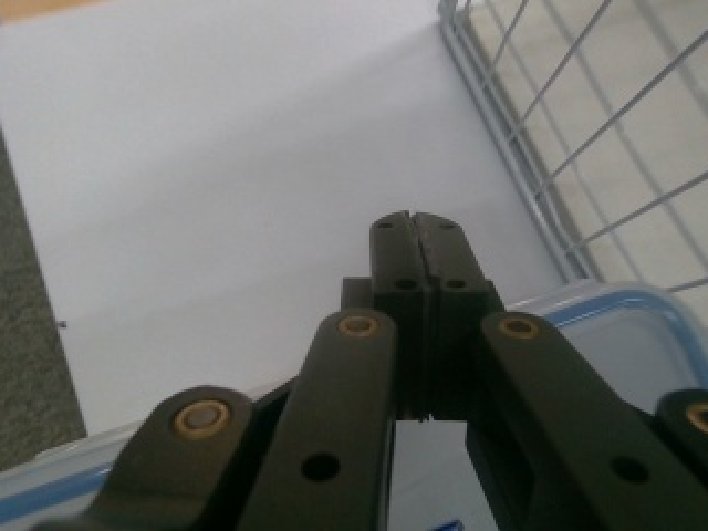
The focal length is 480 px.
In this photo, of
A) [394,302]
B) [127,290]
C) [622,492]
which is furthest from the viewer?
[127,290]

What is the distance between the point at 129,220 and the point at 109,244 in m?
0.011

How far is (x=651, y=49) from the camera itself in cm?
19.9

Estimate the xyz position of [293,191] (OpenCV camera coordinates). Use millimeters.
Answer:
(-23, -29, 187)

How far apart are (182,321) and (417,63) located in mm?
140

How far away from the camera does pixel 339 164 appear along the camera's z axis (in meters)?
0.190

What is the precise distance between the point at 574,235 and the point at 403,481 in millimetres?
110

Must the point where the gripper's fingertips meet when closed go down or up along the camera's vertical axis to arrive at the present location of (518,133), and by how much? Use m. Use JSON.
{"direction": "up", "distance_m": 0.054}

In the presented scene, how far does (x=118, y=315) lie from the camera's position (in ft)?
0.569

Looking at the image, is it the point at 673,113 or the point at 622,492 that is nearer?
the point at 622,492

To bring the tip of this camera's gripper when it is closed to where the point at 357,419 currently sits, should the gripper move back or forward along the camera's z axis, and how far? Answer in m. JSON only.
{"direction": "back", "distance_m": 0.051}

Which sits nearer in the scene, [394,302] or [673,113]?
[394,302]

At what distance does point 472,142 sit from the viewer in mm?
195

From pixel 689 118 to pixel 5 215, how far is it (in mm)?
974

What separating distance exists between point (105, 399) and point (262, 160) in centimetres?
10.2

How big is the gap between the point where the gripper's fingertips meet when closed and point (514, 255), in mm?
87

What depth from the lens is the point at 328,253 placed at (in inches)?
7.16

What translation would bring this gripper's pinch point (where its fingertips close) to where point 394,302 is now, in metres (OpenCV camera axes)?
(-0.008, 0.005, -0.024)

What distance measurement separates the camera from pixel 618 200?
18.2cm

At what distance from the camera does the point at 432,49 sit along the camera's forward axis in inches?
8.02

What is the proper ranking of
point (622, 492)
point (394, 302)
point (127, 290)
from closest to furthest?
point (622, 492), point (394, 302), point (127, 290)

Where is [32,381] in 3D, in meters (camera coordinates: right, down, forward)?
(-0.509, 0.184, 0.783)

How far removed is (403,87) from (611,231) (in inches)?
3.97

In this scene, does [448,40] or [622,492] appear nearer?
[622,492]

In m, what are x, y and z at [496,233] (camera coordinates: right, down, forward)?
(0.056, -0.013, 0.186)

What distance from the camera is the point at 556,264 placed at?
0.604ft

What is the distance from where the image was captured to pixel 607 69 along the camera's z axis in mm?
196
